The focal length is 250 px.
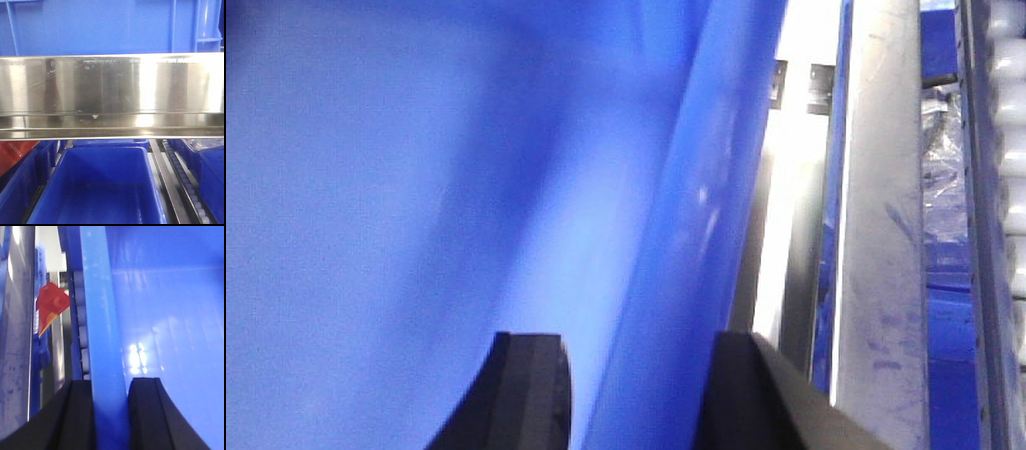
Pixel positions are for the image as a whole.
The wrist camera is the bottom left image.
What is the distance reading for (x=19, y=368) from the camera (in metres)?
0.304

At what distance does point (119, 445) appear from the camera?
94 millimetres

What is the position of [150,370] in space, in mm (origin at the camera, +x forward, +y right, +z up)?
(277, 42, -35)

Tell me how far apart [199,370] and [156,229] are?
0.537 ft

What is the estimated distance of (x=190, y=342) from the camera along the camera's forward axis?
11.97 inches

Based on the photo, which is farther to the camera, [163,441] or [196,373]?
[196,373]

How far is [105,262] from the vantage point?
143 mm

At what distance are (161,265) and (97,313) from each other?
23.2cm

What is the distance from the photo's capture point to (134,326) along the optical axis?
307 millimetres

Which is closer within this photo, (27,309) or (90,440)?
(90,440)

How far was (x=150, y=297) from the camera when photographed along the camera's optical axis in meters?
0.314

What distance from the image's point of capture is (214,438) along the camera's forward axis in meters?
0.260

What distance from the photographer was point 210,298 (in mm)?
317

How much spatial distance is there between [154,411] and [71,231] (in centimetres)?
25.9

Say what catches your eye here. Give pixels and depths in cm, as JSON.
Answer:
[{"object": "bin", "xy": [186, 313], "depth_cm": 31.1}]

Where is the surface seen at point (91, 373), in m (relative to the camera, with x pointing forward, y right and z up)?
(0.105, -0.009, -0.014)

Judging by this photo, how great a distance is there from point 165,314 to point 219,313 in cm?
6.7
